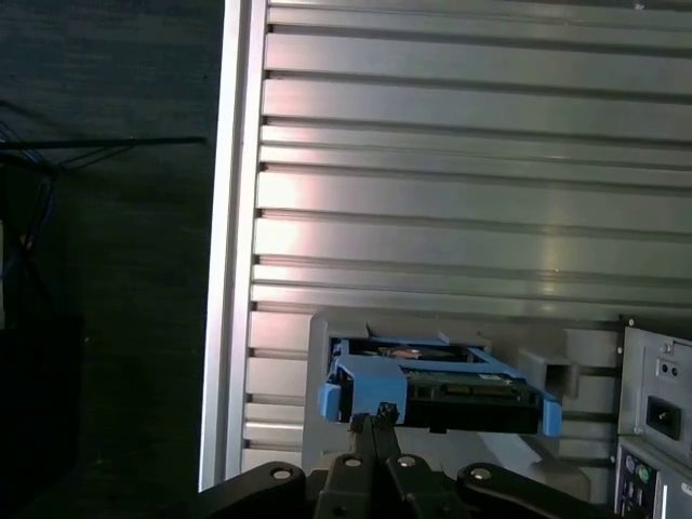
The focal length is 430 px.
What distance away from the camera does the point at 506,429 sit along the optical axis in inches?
8.30

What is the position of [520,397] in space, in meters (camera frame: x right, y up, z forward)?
(0.087, -0.067, 0.213)

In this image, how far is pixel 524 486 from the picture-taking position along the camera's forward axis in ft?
0.344

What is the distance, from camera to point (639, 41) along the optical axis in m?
0.363

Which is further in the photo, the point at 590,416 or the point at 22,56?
the point at 22,56

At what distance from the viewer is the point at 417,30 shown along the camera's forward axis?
14.31 inches

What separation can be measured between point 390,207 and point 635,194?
21.2cm

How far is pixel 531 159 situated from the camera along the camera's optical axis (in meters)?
0.365

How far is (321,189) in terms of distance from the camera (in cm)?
36.6

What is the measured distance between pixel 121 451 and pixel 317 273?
115.1cm

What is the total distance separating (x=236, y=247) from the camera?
37.1 cm

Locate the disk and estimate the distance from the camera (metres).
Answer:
(443,388), 0.214 metres

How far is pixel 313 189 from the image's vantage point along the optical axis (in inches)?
14.40

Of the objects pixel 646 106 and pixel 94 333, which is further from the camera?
pixel 94 333

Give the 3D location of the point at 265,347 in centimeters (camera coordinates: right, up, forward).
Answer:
(-6.9, -7.1, 36.6)

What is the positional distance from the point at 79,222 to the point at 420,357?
122.0 cm

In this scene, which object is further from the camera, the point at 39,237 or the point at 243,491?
the point at 39,237

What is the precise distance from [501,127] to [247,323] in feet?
0.903
